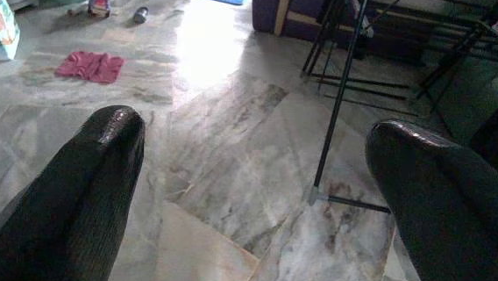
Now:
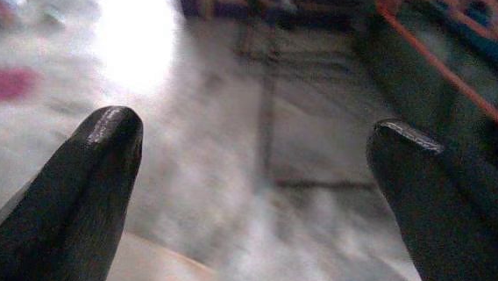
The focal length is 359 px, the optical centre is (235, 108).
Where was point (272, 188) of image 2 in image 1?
[325, 200]
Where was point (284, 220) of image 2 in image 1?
[334, 232]
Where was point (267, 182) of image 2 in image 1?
[321, 194]
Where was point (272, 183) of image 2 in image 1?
[325, 195]
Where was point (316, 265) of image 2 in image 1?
[360, 280]
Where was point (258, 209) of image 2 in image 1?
[309, 217]
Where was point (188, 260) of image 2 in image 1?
[240, 249]
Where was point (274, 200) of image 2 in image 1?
[326, 212]
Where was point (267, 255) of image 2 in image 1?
[314, 260]
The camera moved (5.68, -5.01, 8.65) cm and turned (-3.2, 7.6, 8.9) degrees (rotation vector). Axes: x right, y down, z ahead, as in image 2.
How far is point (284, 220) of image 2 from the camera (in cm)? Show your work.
In image 1: (334, 232)
Lens distortion: small
Corrected for the turn = (334, 232) rotated by (3.2, -7.6, -8.9) degrees = (299, 194)
Disparity in y = 194 − 220 = -26 px
Pixels from centre = 194 − 108 = 86 px
Depth = (focal length × move down − pixels from centre × move ahead) / disparity = (359 × (-5.01) − 86 × 8.65) / (-26) = (-1798.59 − 743.9) / (-26) = -2542.49 / (-26) = 97.8 cm
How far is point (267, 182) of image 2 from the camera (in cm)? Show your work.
In image 1: (321, 194)
Lens distortion: small
Corrected for the turn = (321, 194) rotated by (3.2, -7.6, -8.9) degrees = (282, 161)
Disparity in y = 161 − 182 = -21 px
Pixels from centre = 161 − 108 = 53 px
Depth = (focal length × move down − pixels from centre × move ahead) / disparity = (359 × (-5.01) − 53 × 8.65) / (-21) = (-1798.59 − 458.45) / (-21) = -2257.04 / (-21) = 107.5 cm
